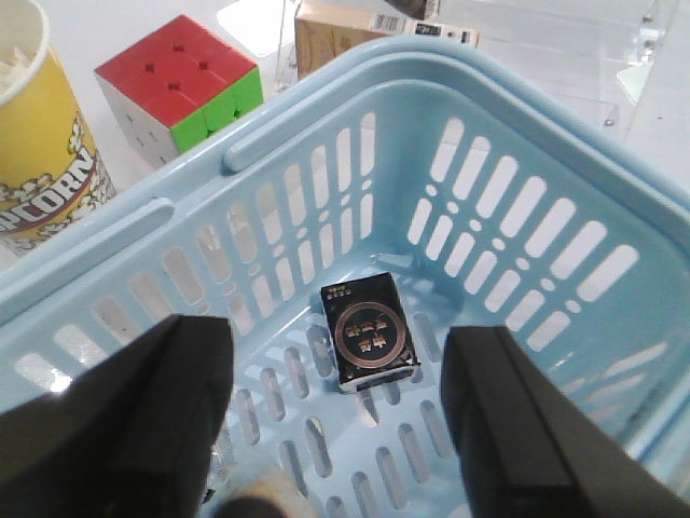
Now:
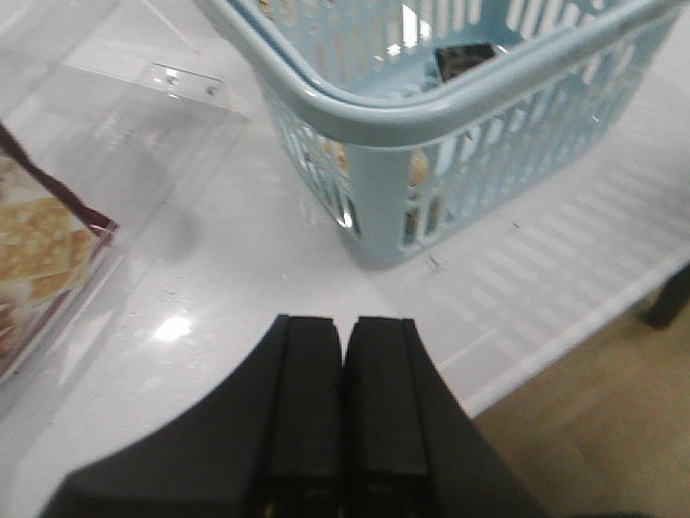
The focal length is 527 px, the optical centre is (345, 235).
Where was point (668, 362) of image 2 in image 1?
hidden
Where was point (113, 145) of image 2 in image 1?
out of view
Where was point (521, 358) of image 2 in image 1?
out of view
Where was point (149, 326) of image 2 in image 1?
out of view
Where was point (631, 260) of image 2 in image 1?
out of view
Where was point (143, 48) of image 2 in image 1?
out of view
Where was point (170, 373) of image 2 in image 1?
out of view
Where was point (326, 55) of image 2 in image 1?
hidden
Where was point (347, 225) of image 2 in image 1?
out of view
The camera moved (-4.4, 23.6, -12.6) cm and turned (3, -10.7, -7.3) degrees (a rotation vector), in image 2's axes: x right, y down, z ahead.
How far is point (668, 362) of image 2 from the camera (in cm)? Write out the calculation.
Match in image 1: hidden, so can't triangulate
Depth by eye ≈ 122.3 cm
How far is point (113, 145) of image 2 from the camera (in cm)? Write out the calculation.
Match in image 1: out of view, so can't triangulate
Depth by eye ≈ 50.6 cm
